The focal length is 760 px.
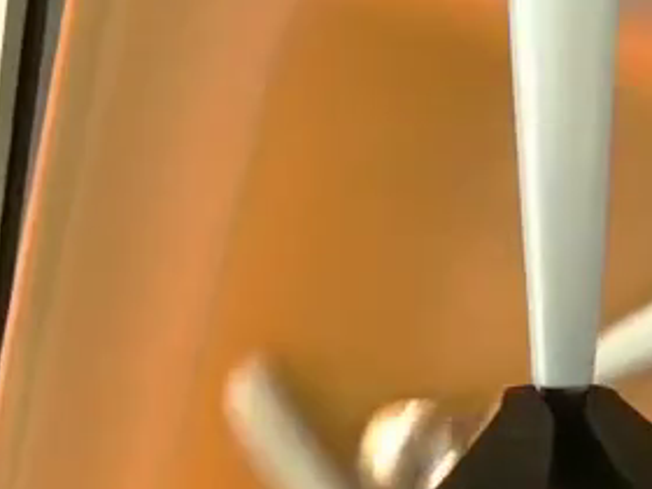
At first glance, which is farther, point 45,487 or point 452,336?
point 45,487

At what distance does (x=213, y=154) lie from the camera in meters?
0.22

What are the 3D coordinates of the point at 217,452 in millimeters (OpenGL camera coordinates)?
(-32, -64, -240)

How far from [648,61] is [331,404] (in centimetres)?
12.8

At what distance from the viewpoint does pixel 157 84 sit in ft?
0.73

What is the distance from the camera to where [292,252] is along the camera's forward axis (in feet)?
0.72

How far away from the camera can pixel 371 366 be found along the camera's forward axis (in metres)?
0.21

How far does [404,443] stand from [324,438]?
0.03 meters

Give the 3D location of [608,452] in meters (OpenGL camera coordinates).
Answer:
(0.030, -0.023, -0.076)

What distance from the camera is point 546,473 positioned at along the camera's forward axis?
7.2 cm

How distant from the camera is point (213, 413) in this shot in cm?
23.8

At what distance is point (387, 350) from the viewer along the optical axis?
212 mm

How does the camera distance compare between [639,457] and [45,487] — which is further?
[45,487]

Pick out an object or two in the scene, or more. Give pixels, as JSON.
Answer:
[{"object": "silver spoon", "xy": [557, 119]}]

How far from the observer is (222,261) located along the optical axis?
0.23 meters

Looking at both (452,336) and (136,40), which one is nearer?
(452,336)

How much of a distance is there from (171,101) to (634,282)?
0.442 ft

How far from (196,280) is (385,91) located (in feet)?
0.25
